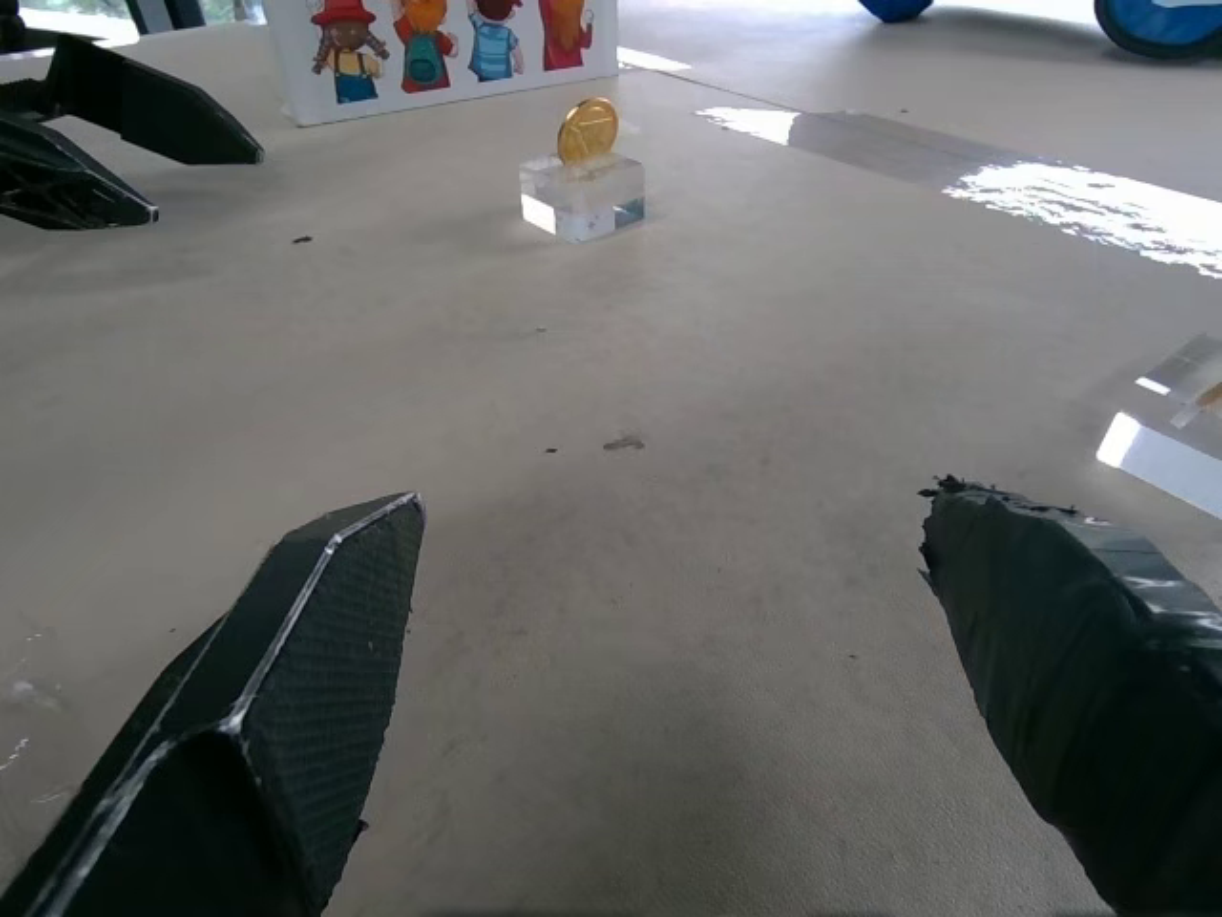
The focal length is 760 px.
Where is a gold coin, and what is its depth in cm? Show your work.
Location: (592, 125)
Endpoints: (588, 100), (588, 157)
Span in pixels = 157 - 100 = 57 px
Physical span ≈ 1.9 cm
Depth = focal length * physical span / span in pixels = 760 * 1.9 / 57 = 25.3 cm
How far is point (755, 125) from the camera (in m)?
0.339
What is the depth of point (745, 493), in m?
0.158
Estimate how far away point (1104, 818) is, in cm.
6.7
